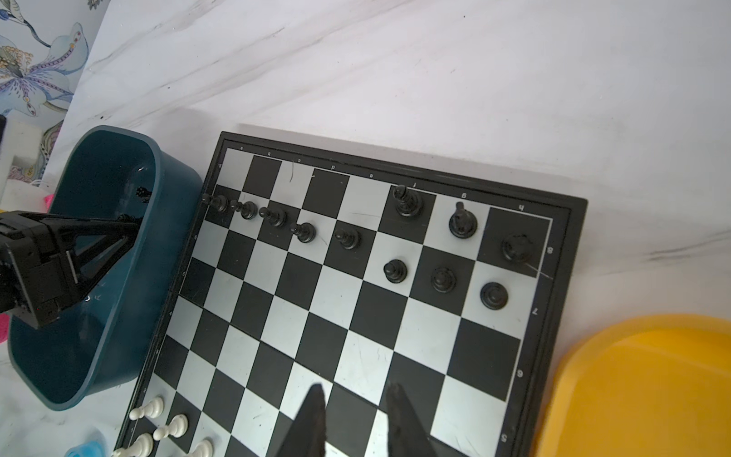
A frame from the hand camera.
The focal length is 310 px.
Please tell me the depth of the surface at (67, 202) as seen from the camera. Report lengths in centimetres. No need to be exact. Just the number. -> 32
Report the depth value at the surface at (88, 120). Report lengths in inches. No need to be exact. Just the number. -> 18
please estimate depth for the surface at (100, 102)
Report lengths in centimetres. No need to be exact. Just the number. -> 44
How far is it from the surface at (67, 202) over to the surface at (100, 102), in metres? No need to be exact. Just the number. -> 0.20
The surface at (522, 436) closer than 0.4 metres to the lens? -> yes
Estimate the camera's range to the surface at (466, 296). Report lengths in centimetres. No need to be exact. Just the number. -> 20
